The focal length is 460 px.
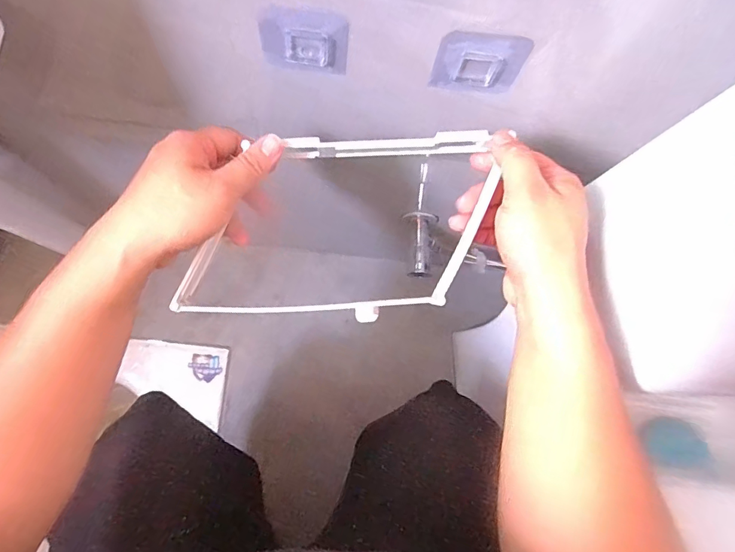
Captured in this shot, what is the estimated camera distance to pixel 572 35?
0.35 meters

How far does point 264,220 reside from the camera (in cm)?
75.3

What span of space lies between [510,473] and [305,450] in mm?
586

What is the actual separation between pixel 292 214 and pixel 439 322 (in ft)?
1.06

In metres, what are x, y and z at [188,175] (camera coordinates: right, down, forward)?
(-0.107, -0.060, 0.267)

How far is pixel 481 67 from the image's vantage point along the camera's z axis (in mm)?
311

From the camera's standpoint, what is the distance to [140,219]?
0.26 metres

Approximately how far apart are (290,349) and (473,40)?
24.28 inches

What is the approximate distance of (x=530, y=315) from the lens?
0.926ft

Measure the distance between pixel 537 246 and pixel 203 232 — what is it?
0.20m

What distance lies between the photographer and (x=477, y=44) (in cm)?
28.9

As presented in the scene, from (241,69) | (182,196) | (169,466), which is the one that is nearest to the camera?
(182,196)

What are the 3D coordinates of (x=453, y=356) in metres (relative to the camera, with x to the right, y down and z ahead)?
(0.151, 0.142, 0.815)

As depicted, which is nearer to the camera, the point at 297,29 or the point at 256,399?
the point at 297,29

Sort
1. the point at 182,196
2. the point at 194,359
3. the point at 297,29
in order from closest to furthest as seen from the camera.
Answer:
the point at 182,196 → the point at 297,29 → the point at 194,359

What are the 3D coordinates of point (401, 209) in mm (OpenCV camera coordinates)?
(57, -113, 782)

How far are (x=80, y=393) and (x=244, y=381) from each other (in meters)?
0.52

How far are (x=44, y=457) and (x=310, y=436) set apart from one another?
59.9 centimetres

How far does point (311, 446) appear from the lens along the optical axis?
821mm

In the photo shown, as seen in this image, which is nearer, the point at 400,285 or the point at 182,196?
the point at 182,196

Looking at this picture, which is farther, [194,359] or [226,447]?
[194,359]

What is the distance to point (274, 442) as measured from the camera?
799mm

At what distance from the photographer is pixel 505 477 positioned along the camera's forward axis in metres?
0.30
